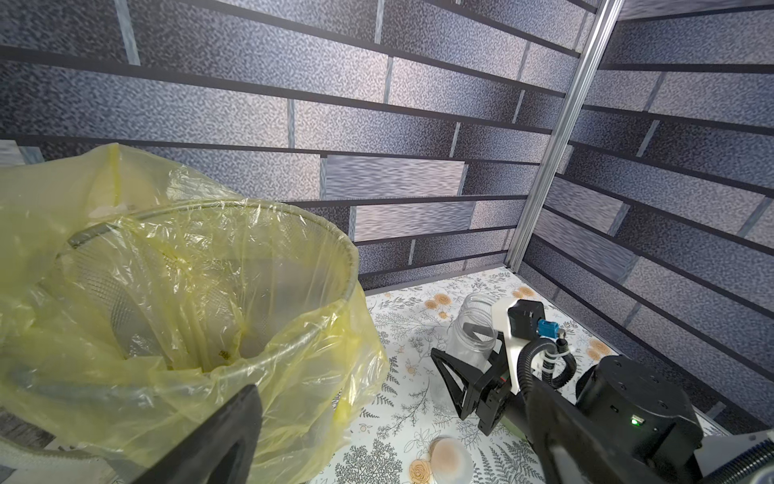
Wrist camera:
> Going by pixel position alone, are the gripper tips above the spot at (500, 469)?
Yes.
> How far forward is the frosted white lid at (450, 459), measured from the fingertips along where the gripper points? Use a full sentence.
The frosted white lid at (450, 459) lies ahead of the gripper tips, along the gripper axis, by 144 mm.
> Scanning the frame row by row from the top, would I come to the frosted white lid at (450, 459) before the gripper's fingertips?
No.
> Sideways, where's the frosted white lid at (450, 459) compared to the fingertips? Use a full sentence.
Relative to the jaws, the side-to-side position of the frosted white lid at (450, 459) is 81 mm right.
